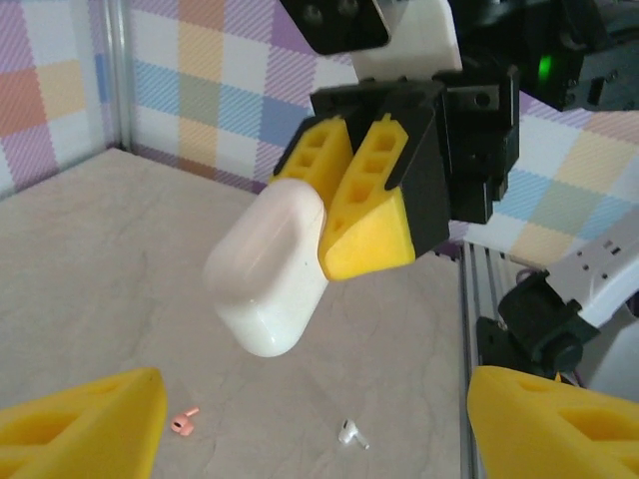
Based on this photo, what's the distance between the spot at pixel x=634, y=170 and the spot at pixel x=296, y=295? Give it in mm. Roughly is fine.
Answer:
approximately 725 mm
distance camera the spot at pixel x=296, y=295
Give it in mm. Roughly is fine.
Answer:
approximately 126 mm
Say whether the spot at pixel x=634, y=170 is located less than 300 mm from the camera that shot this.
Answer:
no
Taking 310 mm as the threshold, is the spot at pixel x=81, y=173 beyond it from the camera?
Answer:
yes
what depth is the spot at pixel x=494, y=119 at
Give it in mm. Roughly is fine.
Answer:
approximately 163 mm
